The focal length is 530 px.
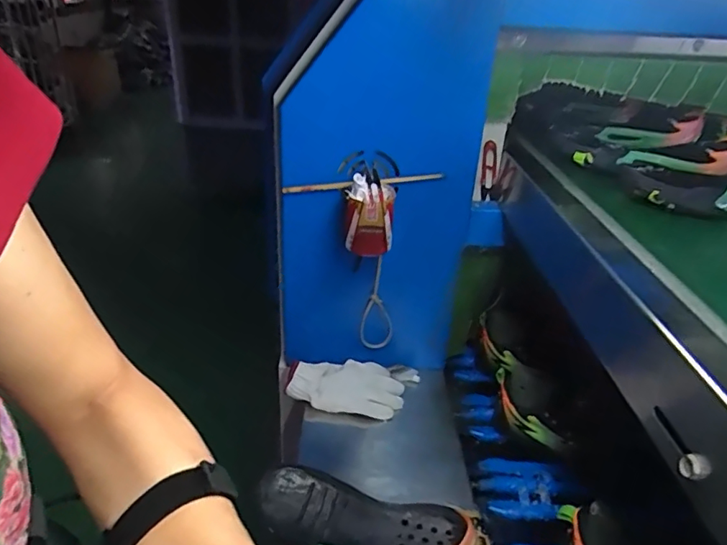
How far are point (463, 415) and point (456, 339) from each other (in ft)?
0.428

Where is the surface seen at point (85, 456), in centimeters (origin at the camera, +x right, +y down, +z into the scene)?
(-17.7, 11.7, 33.4)

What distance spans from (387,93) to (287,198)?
0.254m

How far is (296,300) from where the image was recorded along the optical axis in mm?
890

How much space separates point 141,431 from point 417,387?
0.609 m

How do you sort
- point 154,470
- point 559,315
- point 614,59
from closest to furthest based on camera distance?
point 154,470
point 614,59
point 559,315

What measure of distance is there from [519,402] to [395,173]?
15.25 inches

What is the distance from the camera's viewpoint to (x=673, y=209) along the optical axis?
59.6 centimetres

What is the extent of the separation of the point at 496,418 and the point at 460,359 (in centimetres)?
14.8

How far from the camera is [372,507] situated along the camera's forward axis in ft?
2.127

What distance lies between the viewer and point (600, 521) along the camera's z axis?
0.600 m

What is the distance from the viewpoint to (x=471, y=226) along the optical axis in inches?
32.31

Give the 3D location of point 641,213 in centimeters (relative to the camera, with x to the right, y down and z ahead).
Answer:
(32.6, -7.0, 63.1)

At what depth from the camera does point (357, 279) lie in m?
0.843

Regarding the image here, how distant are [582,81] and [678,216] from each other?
24.7cm

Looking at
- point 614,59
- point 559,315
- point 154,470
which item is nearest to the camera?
point 154,470

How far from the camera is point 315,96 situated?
96.9cm

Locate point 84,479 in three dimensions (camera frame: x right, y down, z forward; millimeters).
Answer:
(-178, 132, 335)

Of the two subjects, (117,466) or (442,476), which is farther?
(442,476)

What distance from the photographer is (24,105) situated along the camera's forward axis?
0.254m

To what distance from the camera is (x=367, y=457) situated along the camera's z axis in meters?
0.766

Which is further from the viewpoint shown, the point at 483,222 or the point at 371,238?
the point at 483,222
